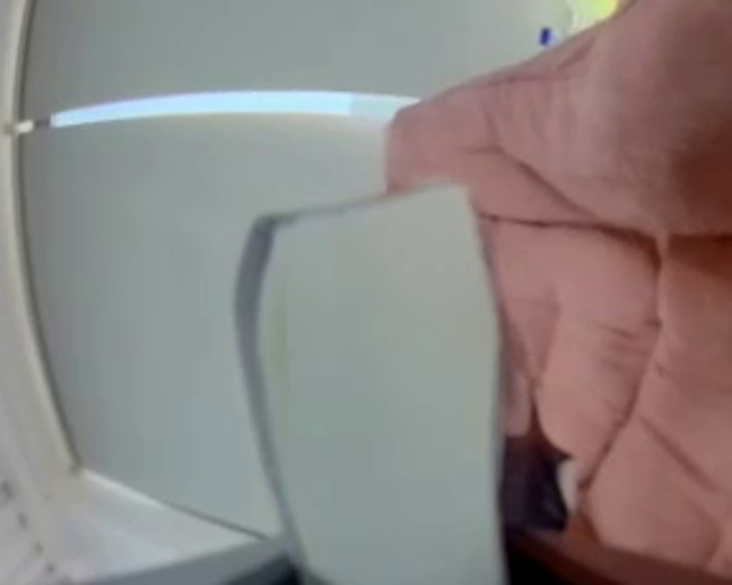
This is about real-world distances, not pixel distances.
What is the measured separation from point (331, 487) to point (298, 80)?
1.103m

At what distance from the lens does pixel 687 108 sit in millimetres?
127

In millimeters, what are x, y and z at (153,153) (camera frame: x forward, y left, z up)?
(1163, 684, 451)

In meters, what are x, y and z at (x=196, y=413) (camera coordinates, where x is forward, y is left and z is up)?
(1.391, 0.662, -0.448)

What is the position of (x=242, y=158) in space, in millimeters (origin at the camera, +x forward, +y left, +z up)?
(1082, 356, 384)

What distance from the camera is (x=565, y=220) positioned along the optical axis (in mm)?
439

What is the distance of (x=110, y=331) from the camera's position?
55.91 inches

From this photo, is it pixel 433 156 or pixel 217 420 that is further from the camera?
pixel 217 420

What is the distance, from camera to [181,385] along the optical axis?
137.8 cm

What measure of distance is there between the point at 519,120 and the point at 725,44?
0.904 feet

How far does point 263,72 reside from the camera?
3.279ft

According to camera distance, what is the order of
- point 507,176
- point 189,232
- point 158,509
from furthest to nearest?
point 158,509 → point 189,232 → point 507,176

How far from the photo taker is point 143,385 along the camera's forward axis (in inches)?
56.75

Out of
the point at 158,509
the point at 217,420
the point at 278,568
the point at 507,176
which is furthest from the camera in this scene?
the point at 158,509

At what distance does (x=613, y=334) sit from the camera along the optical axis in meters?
0.403

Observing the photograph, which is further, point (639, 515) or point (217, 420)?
point (217, 420)

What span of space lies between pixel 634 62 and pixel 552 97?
0.163 m

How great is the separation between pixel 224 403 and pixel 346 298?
4.629 ft

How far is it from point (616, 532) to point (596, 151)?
36.7 centimetres

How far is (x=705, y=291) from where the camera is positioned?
260 mm

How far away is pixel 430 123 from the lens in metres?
0.518

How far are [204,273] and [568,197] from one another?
43.91 inches

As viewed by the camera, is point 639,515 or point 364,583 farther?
point 639,515
